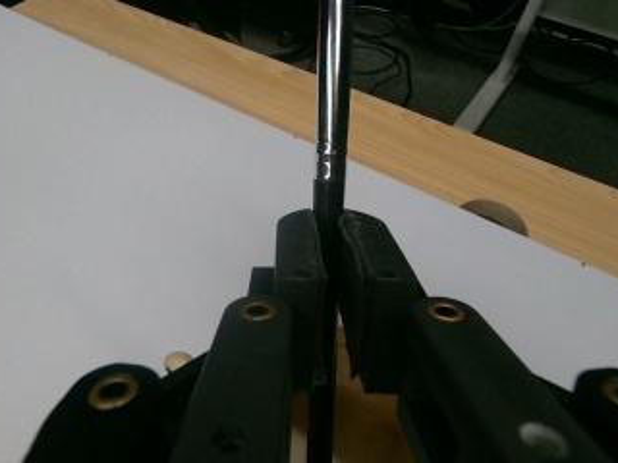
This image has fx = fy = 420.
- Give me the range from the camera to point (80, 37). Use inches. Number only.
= 16
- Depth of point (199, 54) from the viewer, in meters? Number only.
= 0.41
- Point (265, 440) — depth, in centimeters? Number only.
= 5
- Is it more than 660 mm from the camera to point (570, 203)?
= No
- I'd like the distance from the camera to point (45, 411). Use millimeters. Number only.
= 195
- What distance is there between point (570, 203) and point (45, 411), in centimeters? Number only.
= 35
